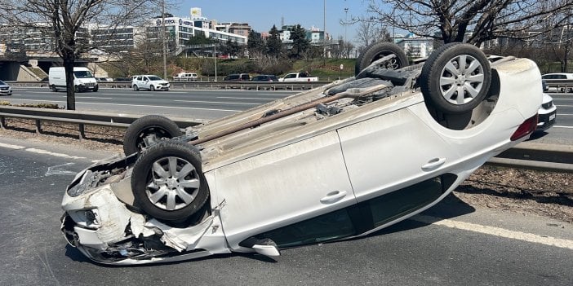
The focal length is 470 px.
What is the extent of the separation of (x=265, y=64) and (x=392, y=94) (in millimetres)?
70958

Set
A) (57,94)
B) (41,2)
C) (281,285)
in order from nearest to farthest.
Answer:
(281,285) → (41,2) → (57,94)

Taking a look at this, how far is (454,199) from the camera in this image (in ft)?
17.7

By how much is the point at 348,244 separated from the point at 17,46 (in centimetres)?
1288

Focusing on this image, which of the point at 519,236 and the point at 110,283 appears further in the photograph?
the point at 519,236

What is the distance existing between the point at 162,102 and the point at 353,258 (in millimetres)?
22631

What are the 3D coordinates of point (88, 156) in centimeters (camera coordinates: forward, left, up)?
(879, 372, -26)

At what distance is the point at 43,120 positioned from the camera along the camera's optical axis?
1133 centimetres

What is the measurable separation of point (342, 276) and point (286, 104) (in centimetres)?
233

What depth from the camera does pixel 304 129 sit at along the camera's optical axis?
377cm

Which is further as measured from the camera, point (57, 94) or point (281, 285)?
point (57, 94)

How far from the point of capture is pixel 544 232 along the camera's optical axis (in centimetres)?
437

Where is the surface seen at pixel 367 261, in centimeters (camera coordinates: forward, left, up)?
(386, -67, -98)

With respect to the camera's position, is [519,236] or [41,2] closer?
[519,236]

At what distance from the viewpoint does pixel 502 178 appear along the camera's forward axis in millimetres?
5910

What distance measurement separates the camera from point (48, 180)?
698 cm

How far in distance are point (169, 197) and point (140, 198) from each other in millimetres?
224

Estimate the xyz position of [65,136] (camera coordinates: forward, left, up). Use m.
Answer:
(11.24, 5.31, 0.16)

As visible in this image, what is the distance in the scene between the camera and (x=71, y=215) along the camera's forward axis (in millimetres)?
3824

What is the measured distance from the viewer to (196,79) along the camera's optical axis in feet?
215

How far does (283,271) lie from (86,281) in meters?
1.55

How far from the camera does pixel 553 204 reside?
5.08 meters

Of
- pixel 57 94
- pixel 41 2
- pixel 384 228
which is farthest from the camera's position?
pixel 57 94
